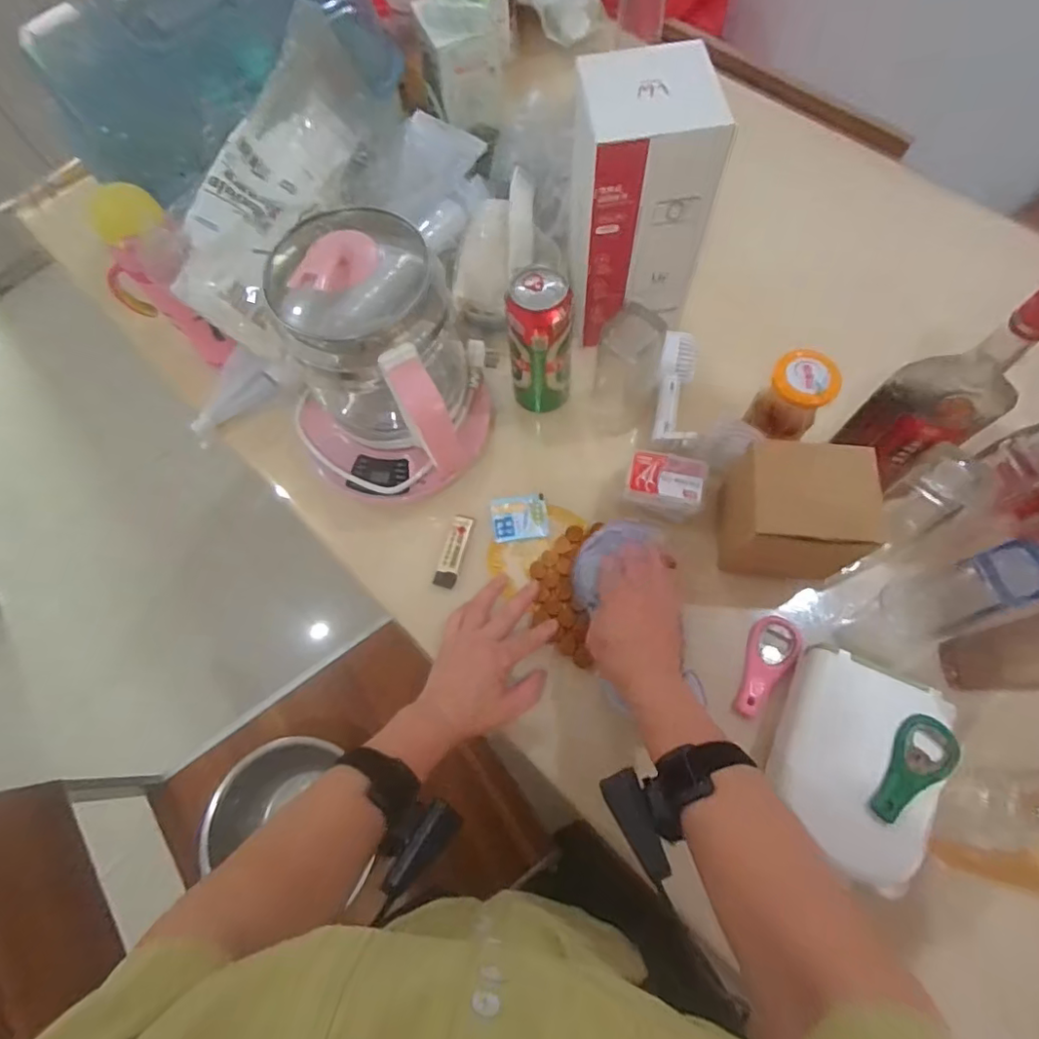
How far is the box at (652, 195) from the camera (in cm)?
56.9
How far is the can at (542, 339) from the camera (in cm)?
58.2
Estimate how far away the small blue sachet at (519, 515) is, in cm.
60.0
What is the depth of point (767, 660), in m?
0.530
